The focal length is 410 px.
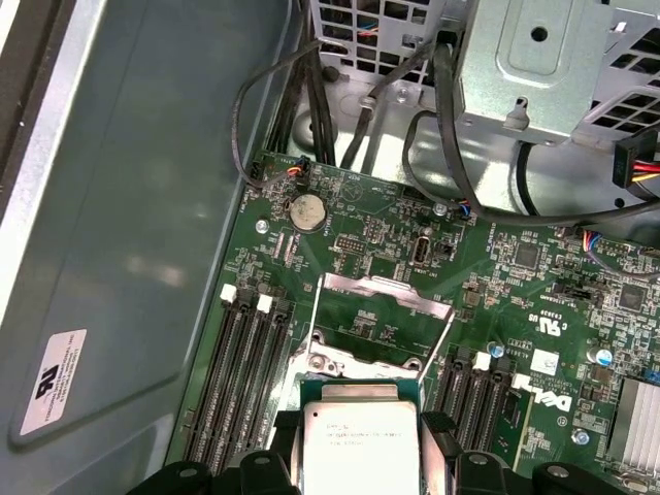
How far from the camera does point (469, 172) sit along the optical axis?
24.3 centimetres

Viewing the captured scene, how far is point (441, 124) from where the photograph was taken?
163 millimetres

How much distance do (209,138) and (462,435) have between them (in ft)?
0.643

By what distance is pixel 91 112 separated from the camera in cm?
10.9

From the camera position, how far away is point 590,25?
148mm

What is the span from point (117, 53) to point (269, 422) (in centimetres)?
18.8

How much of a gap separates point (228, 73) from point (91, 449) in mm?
166

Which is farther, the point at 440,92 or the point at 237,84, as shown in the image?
the point at 237,84

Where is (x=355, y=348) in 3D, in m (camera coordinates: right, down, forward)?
(0.014, 0.052, 0.225)

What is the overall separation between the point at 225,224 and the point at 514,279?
16.3cm

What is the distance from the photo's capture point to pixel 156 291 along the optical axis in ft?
0.567

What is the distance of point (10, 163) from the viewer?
8.7 cm

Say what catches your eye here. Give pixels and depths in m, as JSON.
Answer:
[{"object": "grey metal drive cage", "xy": [546, 62], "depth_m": 0.148}, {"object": "green motherboard", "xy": [392, 237], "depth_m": 0.229}, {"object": "cpu cover", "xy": [383, 287], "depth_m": 0.225}, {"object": "white label", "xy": [57, 381], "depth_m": 0.125}]

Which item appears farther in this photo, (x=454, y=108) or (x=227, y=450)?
(x=227, y=450)

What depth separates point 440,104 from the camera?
0.160m

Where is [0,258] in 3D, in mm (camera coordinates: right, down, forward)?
(-70, 1, 85)

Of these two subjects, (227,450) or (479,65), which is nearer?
(479,65)

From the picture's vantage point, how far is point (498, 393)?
213 millimetres
